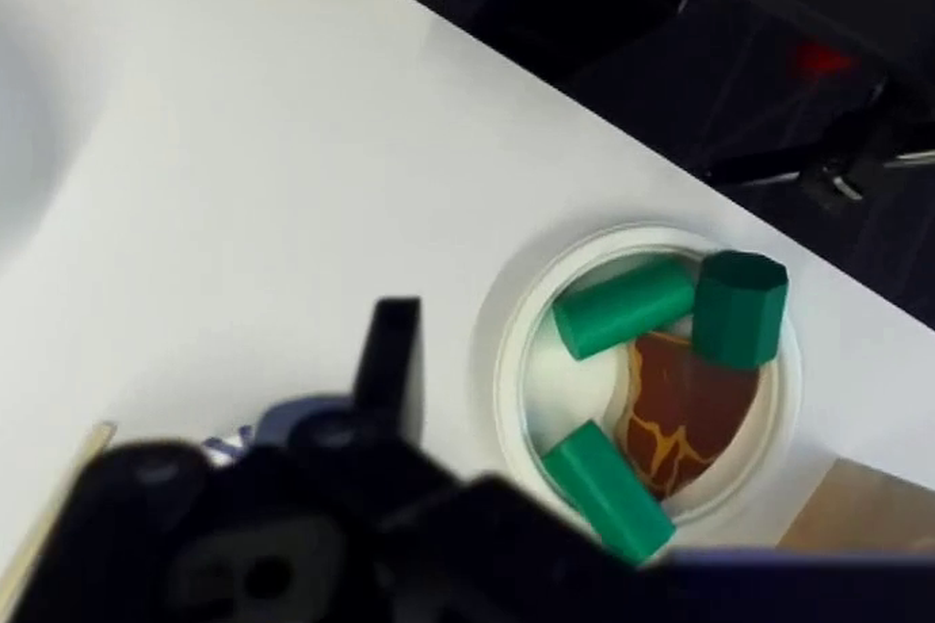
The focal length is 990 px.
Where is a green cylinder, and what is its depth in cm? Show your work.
Location: (634, 302)
Edge pixels: (560, 332), (691, 279)
Size in the image = sqrt((691 - 560)**2 + (332 - 279)**2) = 141 px
True size ~ 6.5 cm
Distance from the camera = focal length * true size / size in the image = 990 * 6.5 / 141 = 45.6 cm
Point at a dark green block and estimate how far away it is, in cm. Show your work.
Location: (743, 278)
Edge pixels: (729, 367), (748, 254)
Size in the image = sqrt((748 - 729)**2 + (367 - 254)**2) = 115 px
True size ~ 5.2 cm
Distance from the camera = focal length * true size / size in the image = 990 * 5.2 / 115 = 44.8 cm
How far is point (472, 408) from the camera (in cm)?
45.5
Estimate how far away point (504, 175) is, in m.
0.46
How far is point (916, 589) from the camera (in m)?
0.09
